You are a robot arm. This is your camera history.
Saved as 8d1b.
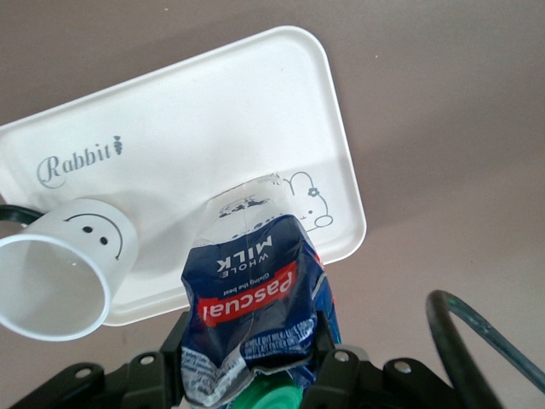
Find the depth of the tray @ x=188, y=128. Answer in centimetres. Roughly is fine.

Estimated at 28 cm.

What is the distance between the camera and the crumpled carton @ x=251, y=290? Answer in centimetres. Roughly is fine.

It's 14 cm away.

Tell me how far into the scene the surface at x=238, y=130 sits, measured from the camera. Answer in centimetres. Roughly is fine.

It's about 29 cm away.

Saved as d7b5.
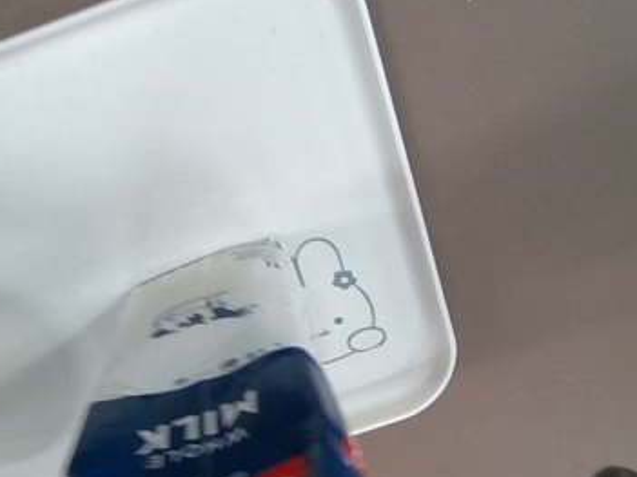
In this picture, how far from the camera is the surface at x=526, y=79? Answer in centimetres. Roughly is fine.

It's roughly 31 cm from the lens.

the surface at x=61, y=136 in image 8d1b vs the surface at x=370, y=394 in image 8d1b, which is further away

The surface at x=61, y=136 in image 8d1b is farther.

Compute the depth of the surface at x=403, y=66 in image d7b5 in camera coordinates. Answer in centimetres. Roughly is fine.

30 cm from the camera.

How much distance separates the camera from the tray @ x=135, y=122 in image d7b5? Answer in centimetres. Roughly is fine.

The camera is 29 cm from the tray @ x=135, y=122 in image d7b5.

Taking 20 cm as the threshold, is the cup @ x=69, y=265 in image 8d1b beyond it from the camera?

yes

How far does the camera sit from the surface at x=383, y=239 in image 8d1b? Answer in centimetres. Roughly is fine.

Approximately 34 cm.

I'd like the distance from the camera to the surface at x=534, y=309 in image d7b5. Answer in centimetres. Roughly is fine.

That's 34 cm.

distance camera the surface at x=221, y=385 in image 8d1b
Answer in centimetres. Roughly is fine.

About 11 cm.

